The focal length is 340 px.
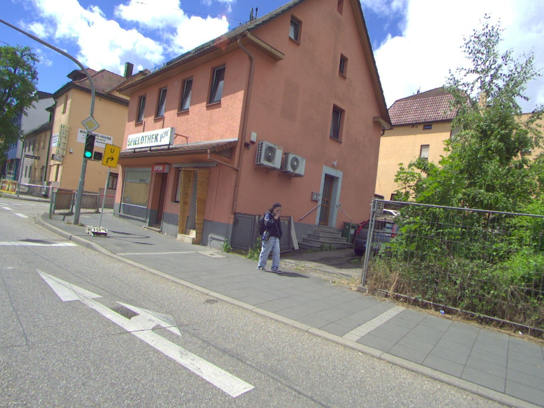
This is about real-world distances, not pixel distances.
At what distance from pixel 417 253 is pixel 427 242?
0.35m

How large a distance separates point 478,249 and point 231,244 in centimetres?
681

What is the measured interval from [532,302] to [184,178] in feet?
34.4

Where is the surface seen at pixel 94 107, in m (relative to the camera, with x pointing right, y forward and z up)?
(-13.92, 27.26, 7.30)

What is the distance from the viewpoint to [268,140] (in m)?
11.6

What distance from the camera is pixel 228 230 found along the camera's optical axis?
10.6m

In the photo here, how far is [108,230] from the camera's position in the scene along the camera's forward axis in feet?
40.4

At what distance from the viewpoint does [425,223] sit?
21.1ft

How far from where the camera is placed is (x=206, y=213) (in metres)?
11.5

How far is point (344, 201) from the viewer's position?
14.8 metres

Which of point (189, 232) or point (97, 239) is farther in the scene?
point (189, 232)

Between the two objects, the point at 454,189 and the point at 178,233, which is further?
the point at 178,233

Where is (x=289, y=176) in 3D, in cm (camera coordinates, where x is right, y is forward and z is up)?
(64, 1234, 95)

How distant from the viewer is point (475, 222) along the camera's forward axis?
315 inches

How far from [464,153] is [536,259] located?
3211 millimetres

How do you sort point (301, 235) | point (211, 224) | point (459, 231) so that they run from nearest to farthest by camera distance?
point (459, 231)
point (211, 224)
point (301, 235)

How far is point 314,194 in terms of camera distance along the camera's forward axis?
1331 cm

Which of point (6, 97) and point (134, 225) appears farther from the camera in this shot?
point (6, 97)

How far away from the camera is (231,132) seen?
36.2 feet

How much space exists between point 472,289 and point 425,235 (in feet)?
4.45

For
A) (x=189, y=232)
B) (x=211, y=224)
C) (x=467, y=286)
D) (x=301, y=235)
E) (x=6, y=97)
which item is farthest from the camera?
(x=6, y=97)

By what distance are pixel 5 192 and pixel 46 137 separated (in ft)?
29.3

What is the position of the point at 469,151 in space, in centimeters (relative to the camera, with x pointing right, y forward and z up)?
(532, 887, 138)
